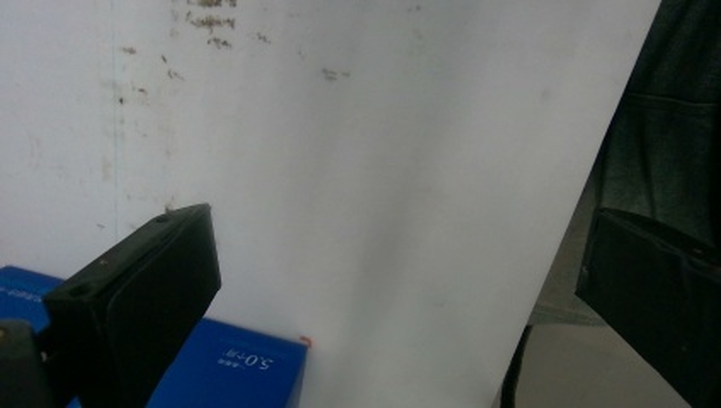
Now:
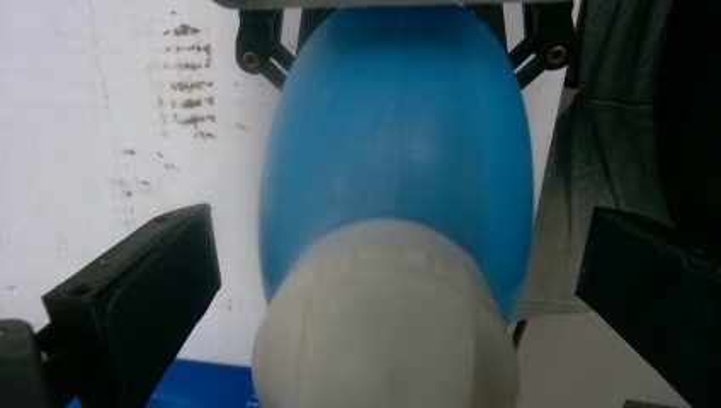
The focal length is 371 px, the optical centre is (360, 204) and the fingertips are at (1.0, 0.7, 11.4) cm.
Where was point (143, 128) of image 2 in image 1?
[150, 23]
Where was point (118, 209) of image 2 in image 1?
[106, 118]
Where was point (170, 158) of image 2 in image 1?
[175, 65]
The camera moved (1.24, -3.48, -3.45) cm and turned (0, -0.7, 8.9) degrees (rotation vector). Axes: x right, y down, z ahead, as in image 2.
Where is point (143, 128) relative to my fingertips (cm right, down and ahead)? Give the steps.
Same point in image 1: (150, 23)
Lens distortion: small
Corrected for the turn = (150, 23) rotated by (0, 0.7, -8.9) degrees = (131, 58)
Disparity in y = 58 − 128 = -70 px
Pixels from centre = 58 − 204 = -146 px
Depth = (focal length × move down − pixels from centre × move ahead) / disparity = (371 × (-3.48) − (-146) × (-3.45)) / (-70) = (-1291.08 − 503.7) / (-70) = -1794.78 / (-70) = 25.6 cm
Right of the camera ≈ -15.2 cm
Down from the camera ≈ -5.3 cm
From the fingertips = (right, down, depth) − fingertips = (-15.2, -5.3, 25.6) − (1.0, 0.7, 11.4) = (-16.2, -6.0, 14.2) cm
Between the fingers? no
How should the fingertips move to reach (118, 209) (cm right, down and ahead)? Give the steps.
Same point in image 1: (106, 118)
Lens distortion: small
Corrected for the turn = (106, 118) rotated by (0, 0.7, -8.9) degrees = (102, 158)
Disparity in y = 158 − 209 = -51 px
Pixels from centre = 158 − 204 = -46 px
Depth = (focal length × move down − pixels from centre × move ahead) / disparity = (371 × (-3.48) − (-46) × (-3.45)) / (-51) = (-1291.08 − 158.7) / (-51) = -1449.78 / (-51) = 28.4 cm
Right of the camera ≈ -18.8 cm
Down from the camera ≈ 0.4 cm
From the fingertips = (right, down, depth) − fingertips = (-18.8, 0.4, 28.4) − (1.0, 0.7, 11.4) = (-19.8, -0.3, 17.0) cm
Between the fingers? no
